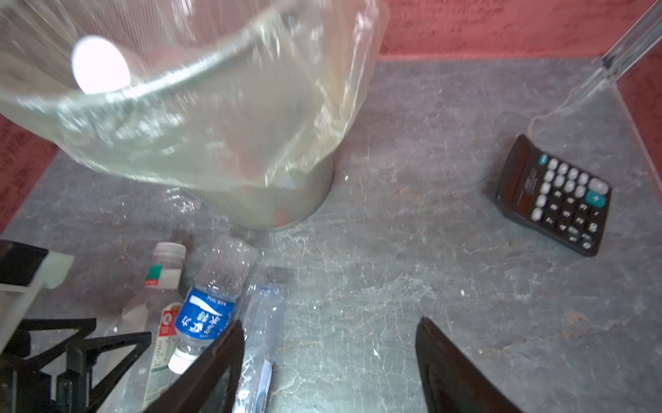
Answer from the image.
The approach depth from the fingertips to the black calculator is about 23.8 cm.
To line the gripper up with the black calculator, it needs to move 31.4 cm right.
